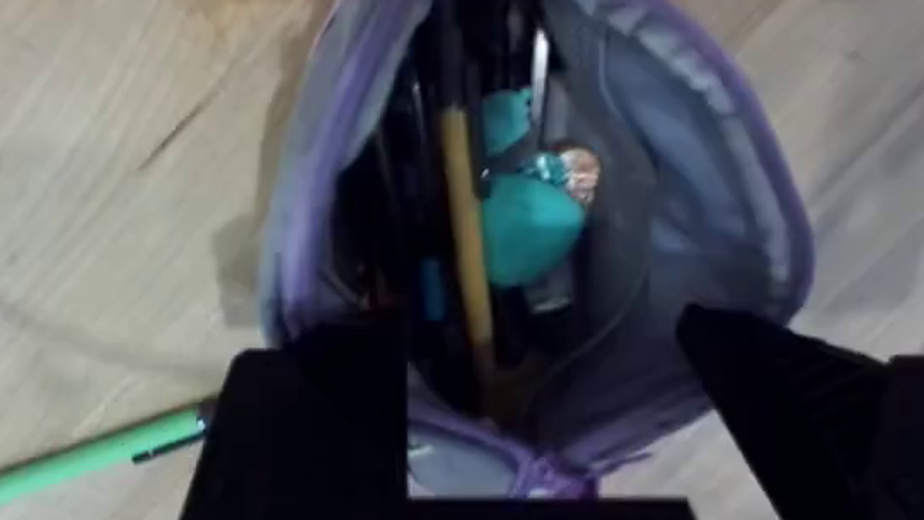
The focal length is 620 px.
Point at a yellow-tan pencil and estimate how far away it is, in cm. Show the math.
Pixel: (464, 237)
Edge pixels: (452, 106), (484, 372)
Apparent span = sqrt((484 - 452)**2 + (372 - 106)**2) = 268 px
Actual span ~ 9.6 cm
Depth = focal length * actual span / apparent span = 620 * 9.6 / 268 = 22.2 cm
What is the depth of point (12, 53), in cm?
19.9
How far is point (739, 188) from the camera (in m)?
0.191
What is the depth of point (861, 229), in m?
0.308
